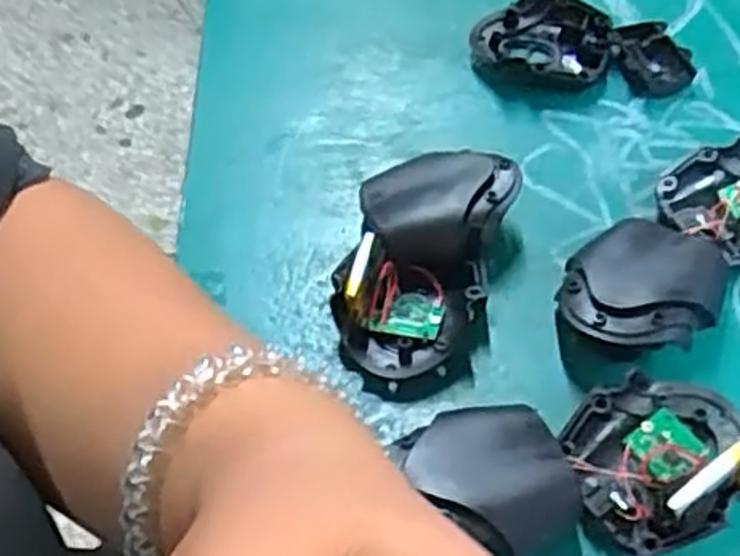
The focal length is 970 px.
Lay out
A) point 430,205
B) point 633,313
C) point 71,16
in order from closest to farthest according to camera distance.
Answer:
point 633,313, point 430,205, point 71,16

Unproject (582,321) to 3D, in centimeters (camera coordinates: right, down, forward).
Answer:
(7.2, 1.5, 33.0)

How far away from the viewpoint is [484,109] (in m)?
0.429

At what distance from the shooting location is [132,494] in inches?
7.89

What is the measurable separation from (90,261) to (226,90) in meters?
0.193

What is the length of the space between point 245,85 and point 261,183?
6.5 centimetres

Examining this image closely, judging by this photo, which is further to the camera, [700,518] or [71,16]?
[71,16]

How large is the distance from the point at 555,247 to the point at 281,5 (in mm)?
202

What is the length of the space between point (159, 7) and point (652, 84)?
1434mm

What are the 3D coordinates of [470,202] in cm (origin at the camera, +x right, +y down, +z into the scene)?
(3.7, -2.8, 36.0)

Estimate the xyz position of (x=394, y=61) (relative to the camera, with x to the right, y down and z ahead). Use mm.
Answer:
(11, -101, 454)

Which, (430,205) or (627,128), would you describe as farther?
(627,128)

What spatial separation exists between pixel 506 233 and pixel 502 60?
9.5 cm

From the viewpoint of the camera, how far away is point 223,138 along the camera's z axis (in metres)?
0.423

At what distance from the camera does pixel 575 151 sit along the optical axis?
1.346 feet

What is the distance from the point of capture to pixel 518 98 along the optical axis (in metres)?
0.432

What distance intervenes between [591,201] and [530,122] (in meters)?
0.052

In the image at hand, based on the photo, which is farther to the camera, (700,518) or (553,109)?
(553,109)

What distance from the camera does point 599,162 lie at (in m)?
0.408

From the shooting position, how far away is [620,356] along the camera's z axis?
0.342 metres

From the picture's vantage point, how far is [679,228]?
1.206 ft

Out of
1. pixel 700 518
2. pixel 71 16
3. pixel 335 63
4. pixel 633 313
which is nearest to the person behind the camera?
pixel 700 518

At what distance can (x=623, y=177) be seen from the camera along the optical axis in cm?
40.1
